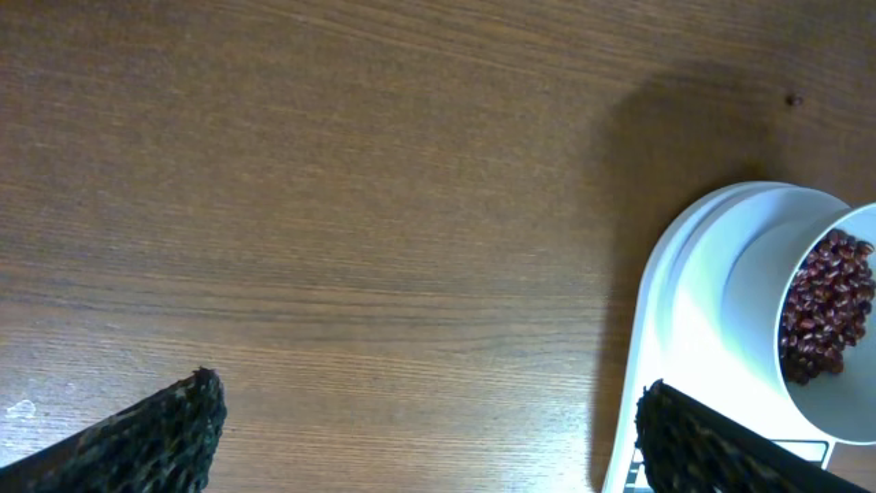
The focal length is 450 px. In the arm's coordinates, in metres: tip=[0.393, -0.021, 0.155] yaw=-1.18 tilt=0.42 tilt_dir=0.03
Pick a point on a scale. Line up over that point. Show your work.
Scale: at (686, 354)
Where the gripper would land: (393, 286)
Gap right in the picture ≈ 0.165 m
Gap up in the picture ≈ -0.036 m
Picture right, in the arm's axes = (cos(yaw), sin(yaw)) = (cos(-1.18), sin(-1.18)) = (0.381, -0.925)
Picture up, in the arm's axes = (-sin(yaw), cos(yaw)) = (0.925, 0.381)
Move = gap right · picture right + gap up · picture up = 0.165 · (0.381, -0.925) + (-0.036) · (0.925, 0.381) = (0.030, -0.166) m
Target = tip + move = (0.393, -0.021) + (0.030, -0.166) = (0.423, -0.187) m
Distance to move = √(0.030² + (-0.166)²) = 0.169 m
Lined up before moving (within 0.02 m)? 0.169 ≥ 0.02, so no
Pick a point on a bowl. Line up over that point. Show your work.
Bowl: at (835, 401)
Where the gripper would land: (393, 286)
Gap right in the picture ≈ 0.241 m
Gap up in the picture ≈ -0.059 m
Picture right, in the arm's axes = (cos(yaw), sin(yaw)) = (cos(-1.18), sin(-1.18)) = (0.381, -0.925)
Picture up, in the arm's axes = (-sin(yaw), cos(yaw)) = (0.925, 0.381)
Move = gap right · picture right + gap up · picture up = 0.241 · (0.381, -0.925) + (-0.059) · (0.925, 0.381) = (0.037, -0.245) m
Target = tip + move = (0.393, -0.021) + (0.037, -0.245) = (0.430, -0.266) m
Distance to move = √(0.037² + (-0.245)²) = 0.248 m
Lined up before moving (within 0.02 m)? 0.248 ≥ 0.02, so no
